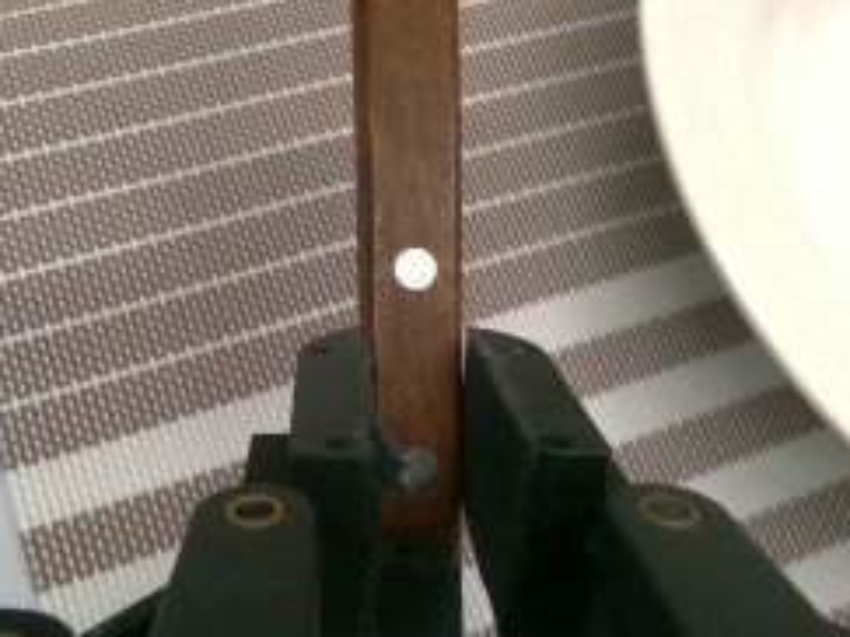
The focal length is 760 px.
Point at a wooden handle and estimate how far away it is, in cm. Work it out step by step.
Pixel: (407, 162)
Edges: (362, 252), (460, 250)
Size in the image = √((460 - 362)² + (252 - 250)²) = 98 px
Real size ≈ 1.3 cm
Distance = focal length · real size / size in the image = 760 · 1.3 / 98 = 10.1 cm
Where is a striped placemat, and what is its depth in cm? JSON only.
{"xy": [131, 89], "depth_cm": 16.7}
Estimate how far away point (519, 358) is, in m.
0.10
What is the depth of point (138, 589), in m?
0.14
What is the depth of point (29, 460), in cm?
14.2
